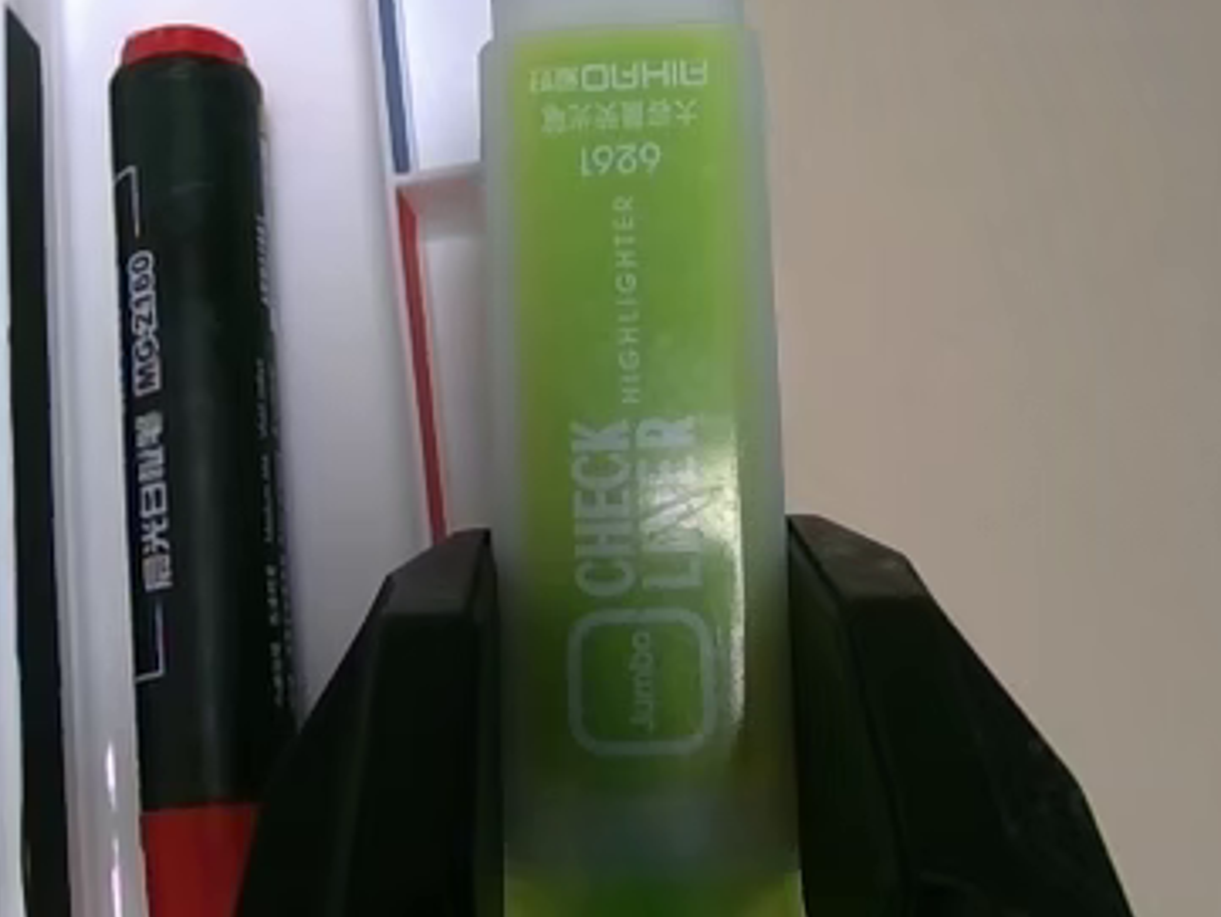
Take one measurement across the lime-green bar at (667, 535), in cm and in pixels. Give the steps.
Actual size ~ 2.3 cm
Opposite edges: (495, 547), (785, 527)
Size in the image = sqrt((785 - 495)**2 + (547 - 527)**2) = 291 px
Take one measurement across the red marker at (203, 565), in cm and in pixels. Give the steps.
Actual size ~ 1.7 cm
Opposite edges: (128, 568), (284, 562)
Size in the image = sqrt((284 - 128)**2 + (568 - 562)**2) = 156 px
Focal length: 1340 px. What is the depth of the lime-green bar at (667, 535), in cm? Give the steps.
Distance = focal length * actual size / size in the image = 1340 * 2.3 / 291 = 10.6 cm
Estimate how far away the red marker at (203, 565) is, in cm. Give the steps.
Distance = focal length * actual size / size in the image = 1340 * 1.7 / 156 = 14.6 cm
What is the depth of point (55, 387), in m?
0.161
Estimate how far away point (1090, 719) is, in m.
0.150
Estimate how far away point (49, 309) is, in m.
0.163
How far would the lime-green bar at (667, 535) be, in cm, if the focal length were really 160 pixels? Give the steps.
Distance = focal length * actual size / size in the image = 160 * 2.3 / 291 = 1.3 cm
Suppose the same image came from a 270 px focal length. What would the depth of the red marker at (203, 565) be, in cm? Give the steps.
Distance = focal length * actual size / size in the image = 270 * 1.7 / 156 = 2.9 cm
